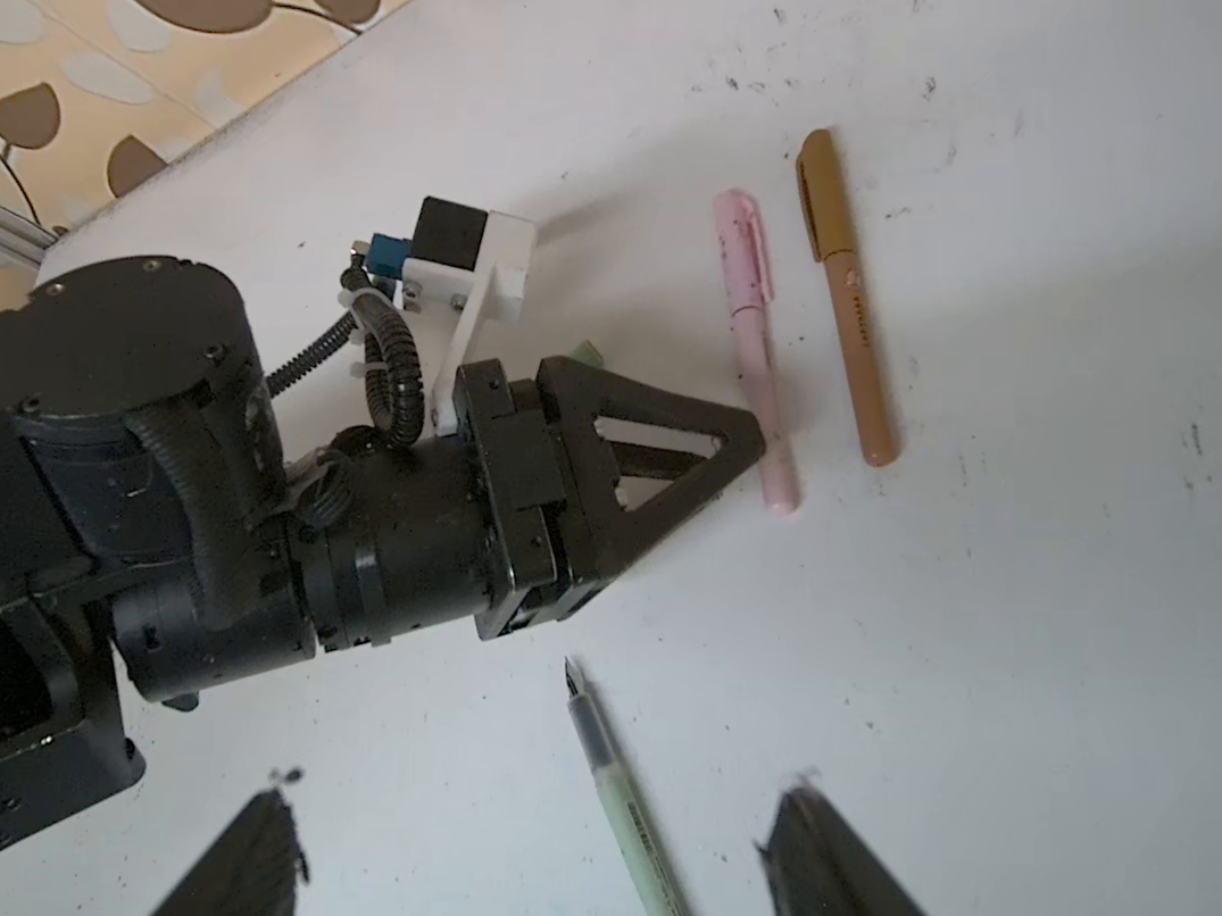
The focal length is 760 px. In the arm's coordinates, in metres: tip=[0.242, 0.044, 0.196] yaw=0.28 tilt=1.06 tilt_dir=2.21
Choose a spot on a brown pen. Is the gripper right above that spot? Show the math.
Brown pen: at (820, 156)
Where the gripper would land: (859, 833)
Error right in the picture ≈ 0.035 m, ignoring height (the point only appears left of the landing spot because of the viewpoint)
Error up in the picture ≈ 0.231 m
Picture right, in the arm's axes = (cos(yaw), sin(yaw)) = (cos(0.28), sin(0.28)) = (0.961, 0.276)
Picture up, in the arm's axes = (-sin(yaw), cos(yaw)) = (-0.276, 0.961)
Move = error right * picture right + error up * picture up = 0.035 * (0.961, 0.276) + 0.231 * (-0.276, 0.961) = (-0.030, 0.232) m
New position = tip + move = (0.242, 0.044) + (-0.030, 0.232) = (0.212, 0.276) m
Distance to move = sqrt((-0.030)^2 + 0.232^2) = 0.234 m
Lined up (within 0.02 m)? 0.234 >= 0.02, so no
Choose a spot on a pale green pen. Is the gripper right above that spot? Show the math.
Pale green pen: at (615, 785)
Where the gripper would land: (859, 833)
Error right in the picture ≈ -0.080 m
Error up in the picture ≈ 0.015 m
Picture right, in the arm's axes = (cos(yaw), sin(yaw)) = (cos(0.28), sin(0.28)) = (0.961, 0.276)
Picture up, in the arm's axes = (-sin(yaw), cos(yaw)) = (-0.276, 0.961)
Move = error right * picture right + error up * picture up = -0.080 * (0.961, 0.276) + 0.015 * (-0.276, 0.961) = (-0.081, -0.008) m
New position = tip + move = (0.242, 0.044) + (-0.081, -0.008) = (0.161, 0.036) m
Distance to move = sqrt((-0.081)^2 + (-0.008)^2) = 0.081 m
Lined up (within 0.02 m)? 0.081 >= 0.02, so no
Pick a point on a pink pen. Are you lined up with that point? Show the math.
Pink pen: at (745, 256)
Where the gripper would land: (859, 833)
Error right in the picture ≈ -0.004 m
Error up in the picture ≈ 0.207 m
Picture right, in the arm's axes = (cos(yaw), sin(yaw)) = (cos(0.28), sin(0.28)) = (0.961, 0.276)
Picture up, in the arm's axes = (-sin(yaw), cos(yaw)) = (-0.276, 0.961)
Move = error right * picture right + error up * picture up = -0.004 * (0.961, 0.276) + 0.207 * (-0.276, 0.961) = (-0.061, 0.198) m
New position = tip + move = (0.242, 0.044) + (-0.061, 0.198) = (0.181, 0.242) m
Distance to move = sqrt((-0.061)^2 + 0.198^2) = 0.207 m
Lined up (within 0.02 m)? 0.207 >= 0.02, so no
